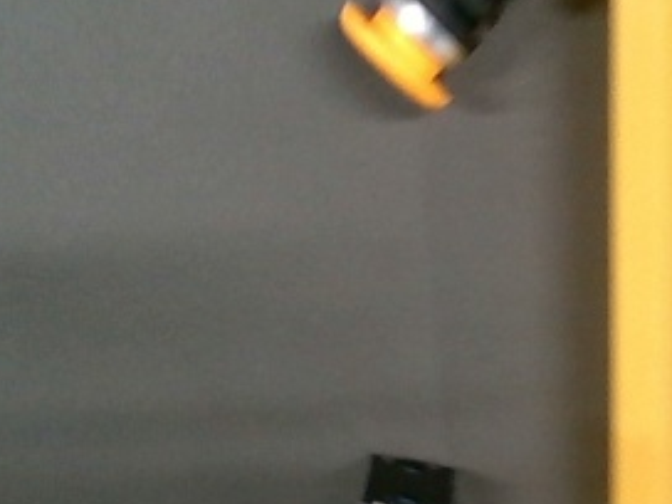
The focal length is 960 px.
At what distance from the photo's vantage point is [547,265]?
0.301 metres

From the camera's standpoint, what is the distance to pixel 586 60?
0.283 meters

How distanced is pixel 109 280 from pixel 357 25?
0.384ft

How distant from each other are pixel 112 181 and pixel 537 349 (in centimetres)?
14.4

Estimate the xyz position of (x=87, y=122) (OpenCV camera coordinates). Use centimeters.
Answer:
(-7.3, -3.8, 30.5)

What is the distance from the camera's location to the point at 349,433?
0.323 m

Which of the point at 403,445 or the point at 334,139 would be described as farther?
the point at 403,445

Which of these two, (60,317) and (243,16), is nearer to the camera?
(243,16)

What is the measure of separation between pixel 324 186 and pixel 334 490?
106 mm

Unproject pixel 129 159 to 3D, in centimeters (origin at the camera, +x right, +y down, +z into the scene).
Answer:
(-6.1, -2.8, 30.6)

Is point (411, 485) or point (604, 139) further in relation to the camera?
point (411, 485)

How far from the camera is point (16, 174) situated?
31.1 cm

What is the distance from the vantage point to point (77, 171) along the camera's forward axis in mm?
309

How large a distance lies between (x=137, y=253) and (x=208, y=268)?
2.2cm

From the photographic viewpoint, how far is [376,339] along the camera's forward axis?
1.028 feet

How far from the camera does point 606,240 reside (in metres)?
0.296

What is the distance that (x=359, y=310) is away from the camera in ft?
1.021

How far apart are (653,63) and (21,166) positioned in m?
0.191

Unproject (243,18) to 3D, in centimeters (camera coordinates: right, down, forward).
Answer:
(-2.6, -6.8, 29.2)

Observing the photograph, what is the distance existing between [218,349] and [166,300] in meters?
0.023

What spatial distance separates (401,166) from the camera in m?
0.298
